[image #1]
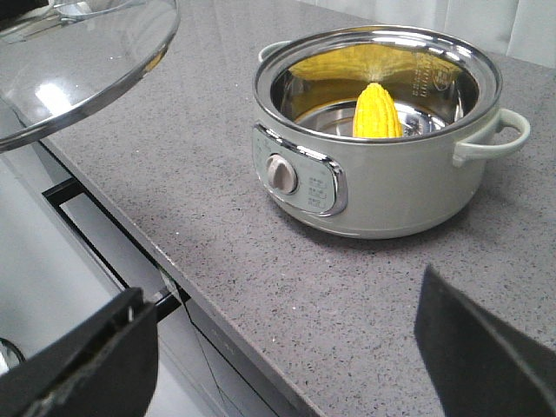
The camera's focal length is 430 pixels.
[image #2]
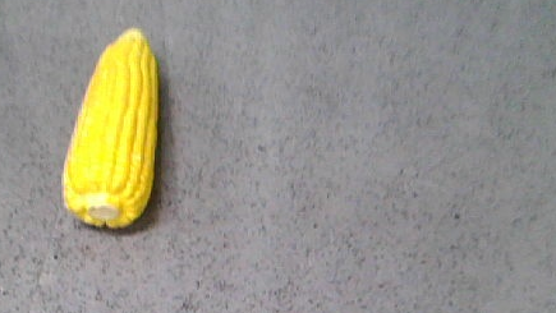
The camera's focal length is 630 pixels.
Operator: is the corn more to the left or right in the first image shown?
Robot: right
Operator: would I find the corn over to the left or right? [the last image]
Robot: left
